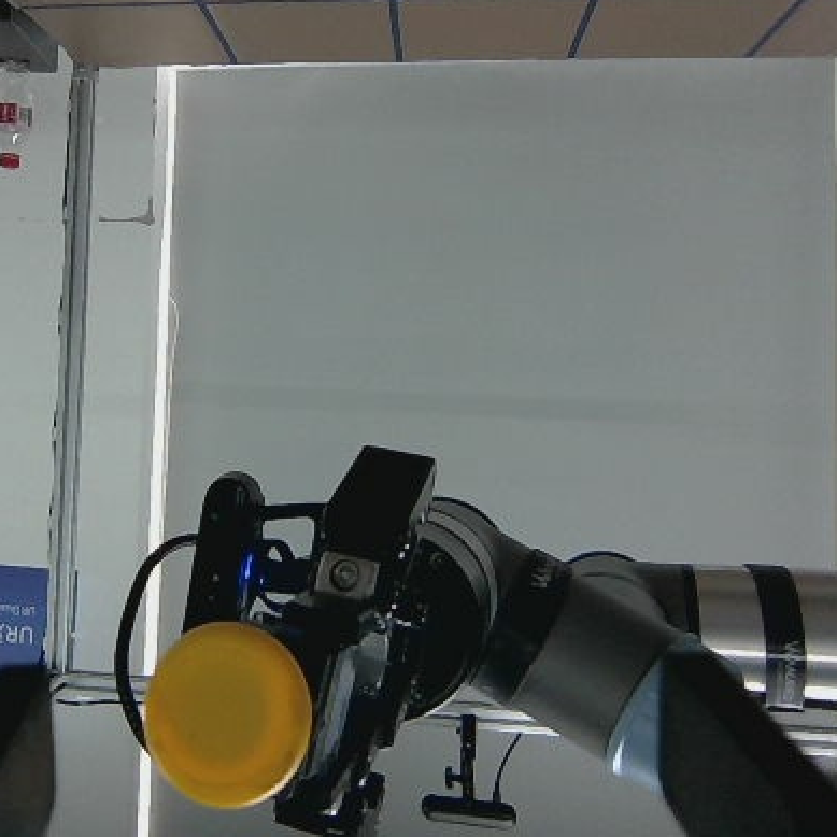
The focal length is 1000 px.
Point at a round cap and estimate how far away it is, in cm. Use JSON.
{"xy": [231, 713], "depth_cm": 24.7}
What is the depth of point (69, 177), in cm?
148.4
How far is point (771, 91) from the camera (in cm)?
249.8
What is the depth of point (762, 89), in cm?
250.1
